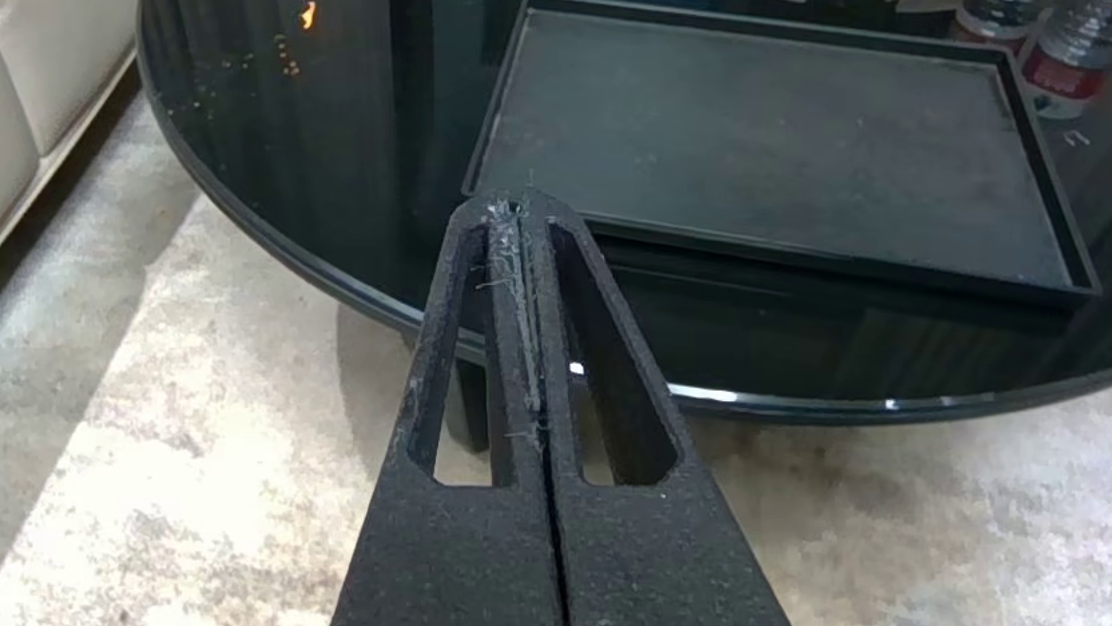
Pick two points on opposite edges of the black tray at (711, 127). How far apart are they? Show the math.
True size: about 36.1 cm
Edge pixels: (494, 93), (1057, 182)
Apparent size = sqrt((1057 - 494)^2 + (182 - 93)^2) = 570 px
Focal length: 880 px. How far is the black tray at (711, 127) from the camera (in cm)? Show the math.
Distance from the camera = focal length * true size / apparent size = 880 * 36.1 / 570 = 55.7 cm
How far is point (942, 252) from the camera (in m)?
0.51
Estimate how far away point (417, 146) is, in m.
0.59
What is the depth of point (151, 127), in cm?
130.7
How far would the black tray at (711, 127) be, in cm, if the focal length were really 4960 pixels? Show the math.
Distance from the camera = focal length * true size / apparent size = 4960 * 36.1 / 570 = 314.1 cm
